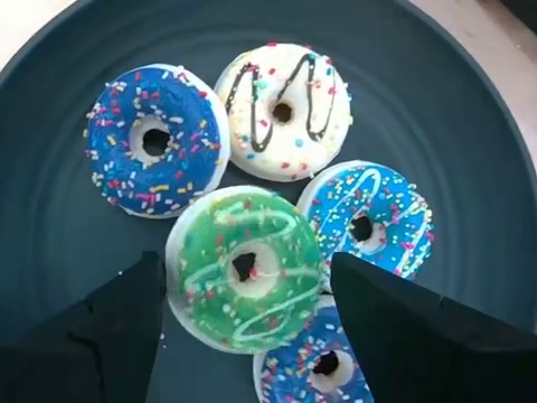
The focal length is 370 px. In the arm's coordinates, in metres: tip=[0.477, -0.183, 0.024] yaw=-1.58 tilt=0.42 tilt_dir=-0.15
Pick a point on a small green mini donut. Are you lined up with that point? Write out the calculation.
Small green mini donut: pixel (244, 261)
Spot straight below the gripper: (250, 266)
Error right in the image ≈ -0.002 m
Error up in the image ≈ 0.001 m
Image right, in the arm's axes = (cos(yaw), sin(yaw)) = (cos(-1.58), sin(-1.58)) = (-0.009, -1.000)
Image up, in the arm's axes = (-sin(yaw), cos(yaw)) = (1.000, -0.009)
Move = error right · image right + error up · image up = -0.002 · (-0.009, -1.000) + 0.001 · (1.000, -0.009) = (0.001, 0.002) m
New position = tip + move = (0.477, -0.183) + (0.001, 0.002) = (0.478, -0.181) m
Length of the move = √(0.001² + 0.002²) = 0.002 m
Lined up (within 0.02 m)? 0.002 < 0.02, so yes
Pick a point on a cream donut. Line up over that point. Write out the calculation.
Cream donut: pixel (282, 91)
Spot straight below the gripper: (250, 266)
Error right in the image ≈ 0.011 m
Error up in the image ≈ 0.056 m
Image right, in the arm's axes = (cos(yaw), sin(yaw)) = (cos(-1.58), sin(-1.58)) = (-0.009, -1.000)
Image up, in the arm's axes = (-sin(yaw), cos(yaw)) = (1.000, -0.009)
Move = error right · image right + error up · image up = 0.011 · (-0.009, -1.000) + 0.056 · (1.000, -0.009) = (0.056, -0.012) m
New position = tip + move = (0.477, -0.183) + (0.056, -0.012) = (0.533, -0.195) m
Length of the move = √(0.056² + (-0.012)²) = 0.057 m
Lined up to begin with (within 0.02 m)? 0.057 ≥ 0.02, so no
